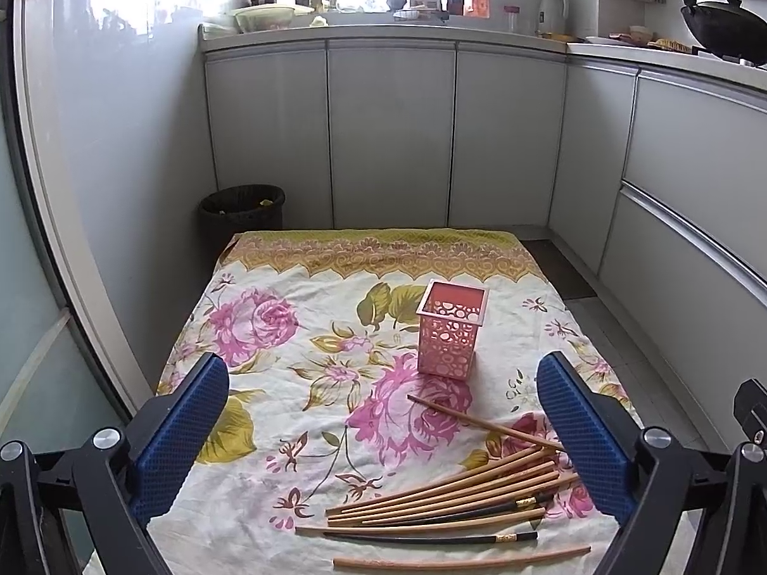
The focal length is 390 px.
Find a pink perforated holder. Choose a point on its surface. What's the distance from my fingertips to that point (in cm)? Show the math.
Where the fingertips would meet: pixel (384, 352), depth ≈ 13.1 cm
Pink perforated holder: pixel (446, 323), depth ≈ 43.9 cm
Ahead = object depth - fingertip depth = 43.9 - 13.1 = 30.8 cm
Right of the fingertips ≈ 7.1 cm
Down from the fingertips ≈ 4.9 cm
Distance = sqrt(ahead^2 + right^2 + down^2) = sqrt(30.8^2 + 7.1^2 + 4.9^2) = 32.0 cm
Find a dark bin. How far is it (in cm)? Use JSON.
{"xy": [249, 215], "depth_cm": 98.0}
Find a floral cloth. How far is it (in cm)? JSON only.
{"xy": [320, 427], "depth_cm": 40.9}
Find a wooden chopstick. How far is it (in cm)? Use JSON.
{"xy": [583, 549], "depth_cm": 25.1}
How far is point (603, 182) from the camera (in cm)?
101.4
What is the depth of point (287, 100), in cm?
112.3
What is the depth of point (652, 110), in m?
0.752
